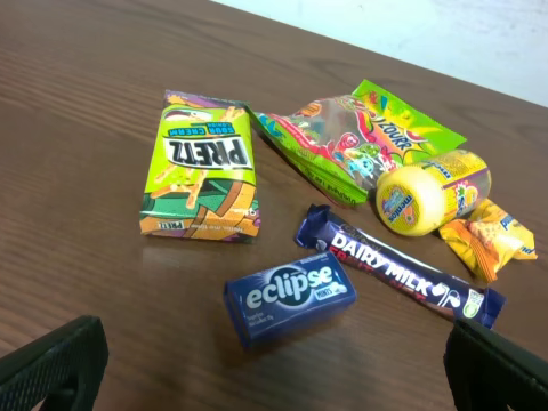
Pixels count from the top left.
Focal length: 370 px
1. From the gripper's fingertips, what is the position of the yellow packet, in centimetres? Axes: x right, y down, z forward.
[16.3, -1.0, 18.1]
2. Using the camera's axis convention (x right, y down, z forward), give the vector in centimetres that goes from the gripper's fingertips to the Dairy Milk bar.
[8.7, 1.2, 16.2]
